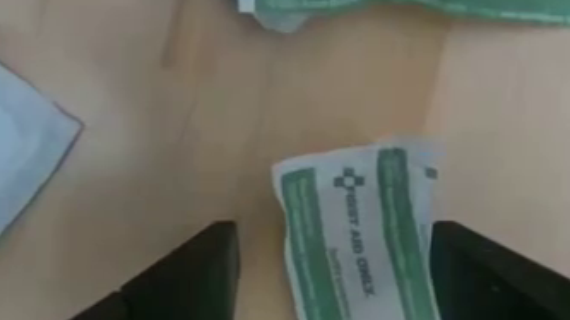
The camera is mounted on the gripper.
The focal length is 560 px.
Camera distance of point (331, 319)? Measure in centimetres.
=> 11.0 centimetres.
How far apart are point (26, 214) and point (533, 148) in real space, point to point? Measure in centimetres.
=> 10.0 centimetres.
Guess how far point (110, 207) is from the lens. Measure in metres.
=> 0.102 metres.
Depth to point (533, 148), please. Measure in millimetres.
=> 114 millimetres.
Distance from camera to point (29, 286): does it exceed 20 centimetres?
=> No.
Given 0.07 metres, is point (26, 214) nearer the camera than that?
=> No.
